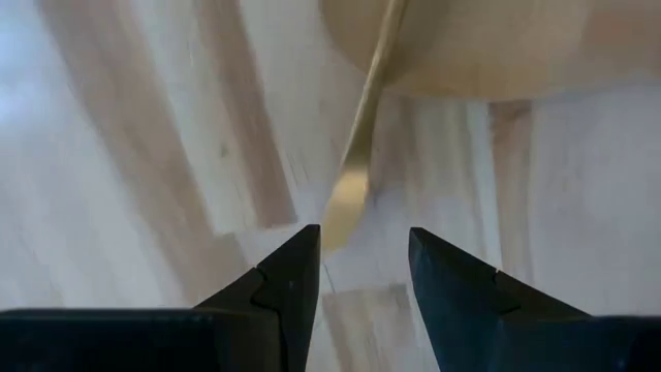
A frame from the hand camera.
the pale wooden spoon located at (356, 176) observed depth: 14.8 cm
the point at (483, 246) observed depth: 15.1 cm
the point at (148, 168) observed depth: 16.1 cm
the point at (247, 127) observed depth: 14.8 cm
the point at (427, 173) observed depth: 14.4 cm
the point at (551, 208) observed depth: 14.1 cm
